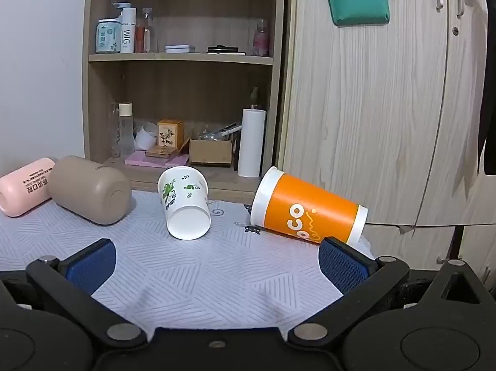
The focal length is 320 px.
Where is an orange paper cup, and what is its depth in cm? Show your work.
Location: (289, 205)
Edges: (300, 238), (317, 186)
Span in the image = √((317 − 300)² + (238 − 186)²) = 55 px
Actual span ≈ 6.6 cm
Depth = focal length × actual span ÷ span in the image = 320 × 6.6 ÷ 55 = 38.4 cm
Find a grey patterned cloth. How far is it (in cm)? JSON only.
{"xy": [239, 276], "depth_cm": 31.7}
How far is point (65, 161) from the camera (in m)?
0.403
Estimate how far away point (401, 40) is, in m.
0.566
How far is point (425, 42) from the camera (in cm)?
55.7
